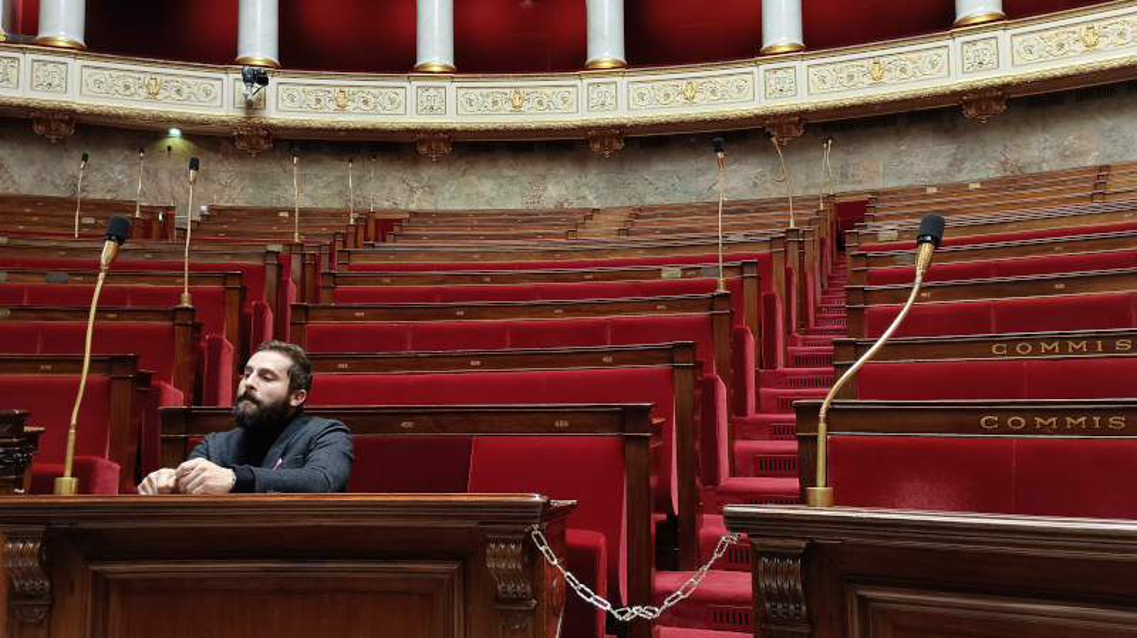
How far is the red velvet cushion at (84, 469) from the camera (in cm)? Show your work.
Opposite edges: (32, 475), (119, 475)
Real size ~ 35.0 cm
Size in pixels = 119 - 32 = 87 px
Focal length ~ 950 px
Distance from the camera = focal length * real size / size in pixels = 950 * 35.0 / 87 = 382.2 cm
